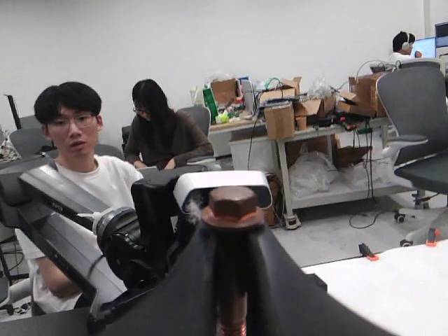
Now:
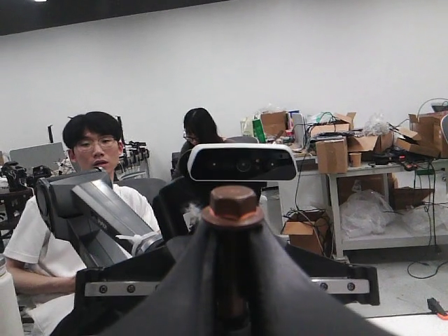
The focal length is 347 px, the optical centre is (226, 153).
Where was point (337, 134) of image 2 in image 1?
[283, 99]
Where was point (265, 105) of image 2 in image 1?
[214, 72]
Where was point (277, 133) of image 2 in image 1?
[228, 101]
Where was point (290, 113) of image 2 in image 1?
[239, 80]
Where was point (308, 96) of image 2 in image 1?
[255, 63]
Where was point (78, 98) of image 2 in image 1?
[12, 72]
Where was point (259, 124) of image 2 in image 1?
[209, 93]
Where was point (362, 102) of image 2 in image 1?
[306, 67]
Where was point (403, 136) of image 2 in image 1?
[343, 99]
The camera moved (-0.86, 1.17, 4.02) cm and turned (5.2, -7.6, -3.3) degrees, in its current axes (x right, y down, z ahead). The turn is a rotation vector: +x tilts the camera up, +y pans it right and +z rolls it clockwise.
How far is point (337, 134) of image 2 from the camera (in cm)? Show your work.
Match in image 1: (283, 99)
Lens distortion: small
Corrected for the turn = (283, 99) rotated by (-5.2, 7.6, 3.3) degrees = (333, 134)
Shift in x = 333 - 337 = -4 px, too small to triangulate
Depth by eye ~ 254.2 cm
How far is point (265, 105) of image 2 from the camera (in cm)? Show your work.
Match in image 1: (214, 72)
Lens distortion: small
Corrected for the turn = (214, 72) rotated by (-5.2, 7.6, 3.3) degrees = (264, 105)
Shift in x = 264 - 265 = -1 px, too small to triangulate
Depth by eye ~ 346.0 cm
